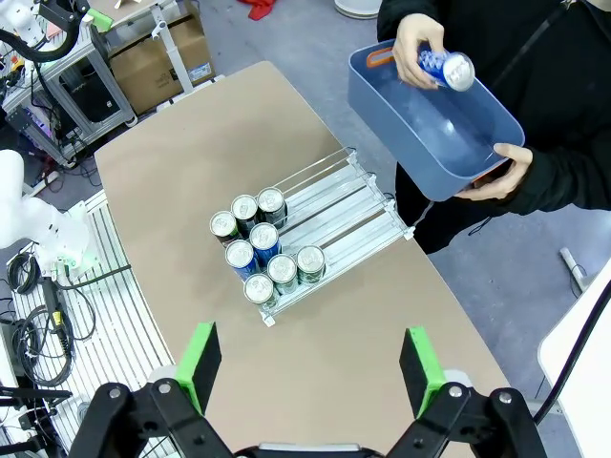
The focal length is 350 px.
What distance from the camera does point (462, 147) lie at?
568mm

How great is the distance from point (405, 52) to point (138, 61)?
1.768 metres

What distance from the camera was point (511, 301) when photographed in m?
1.584

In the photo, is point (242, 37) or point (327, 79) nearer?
point (327, 79)

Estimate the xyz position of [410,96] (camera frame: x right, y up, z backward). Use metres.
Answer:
(0.205, 0.275, -0.604)

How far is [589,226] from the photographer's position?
1693 millimetres

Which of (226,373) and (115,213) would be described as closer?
(226,373)

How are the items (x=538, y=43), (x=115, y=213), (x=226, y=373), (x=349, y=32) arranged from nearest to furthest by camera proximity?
(x=538, y=43) → (x=226, y=373) → (x=115, y=213) → (x=349, y=32)

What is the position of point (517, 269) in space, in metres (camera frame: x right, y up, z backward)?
(1.178, -0.169, -1.631)

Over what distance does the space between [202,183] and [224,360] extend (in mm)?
420

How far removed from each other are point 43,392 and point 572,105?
127.7 centimetres

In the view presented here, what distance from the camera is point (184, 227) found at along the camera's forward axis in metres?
0.774

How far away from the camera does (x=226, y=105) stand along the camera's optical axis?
88.6 cm

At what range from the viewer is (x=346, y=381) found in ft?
2.157

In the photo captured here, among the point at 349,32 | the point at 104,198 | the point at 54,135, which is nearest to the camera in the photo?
the point at 104,198

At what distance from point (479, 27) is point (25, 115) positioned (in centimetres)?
202.6

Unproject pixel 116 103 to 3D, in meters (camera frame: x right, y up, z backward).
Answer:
(-1.112, 0.804, -1.718)

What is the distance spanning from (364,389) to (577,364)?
583mm

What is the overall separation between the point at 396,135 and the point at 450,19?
0.315 meters

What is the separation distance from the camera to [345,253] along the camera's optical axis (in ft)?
2.425

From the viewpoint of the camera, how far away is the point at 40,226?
697mm

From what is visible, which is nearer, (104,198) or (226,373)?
(226,373)

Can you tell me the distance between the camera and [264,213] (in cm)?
65.8
